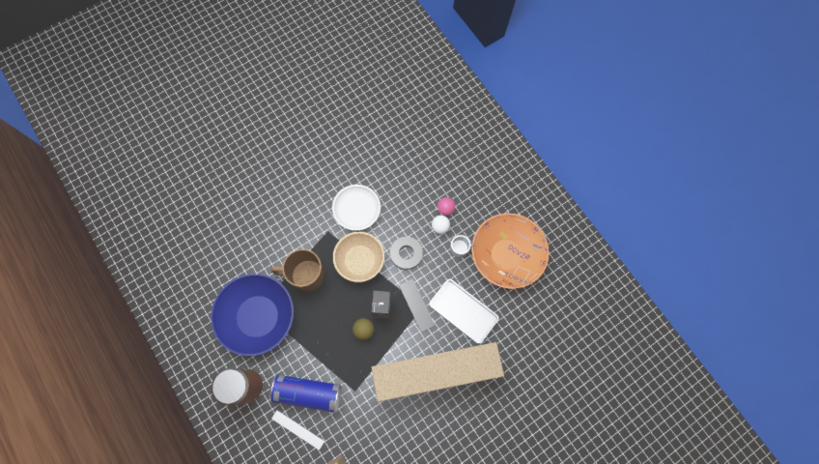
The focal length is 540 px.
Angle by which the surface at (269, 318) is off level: 0°
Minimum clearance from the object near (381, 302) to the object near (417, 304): 0.027 metres
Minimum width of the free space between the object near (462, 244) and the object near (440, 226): 0.022 metres
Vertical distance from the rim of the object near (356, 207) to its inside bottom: 0.015 metres
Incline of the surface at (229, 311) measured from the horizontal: 42°
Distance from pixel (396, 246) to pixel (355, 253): 0.088 metres
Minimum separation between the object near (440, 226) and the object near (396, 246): 0.042 metres
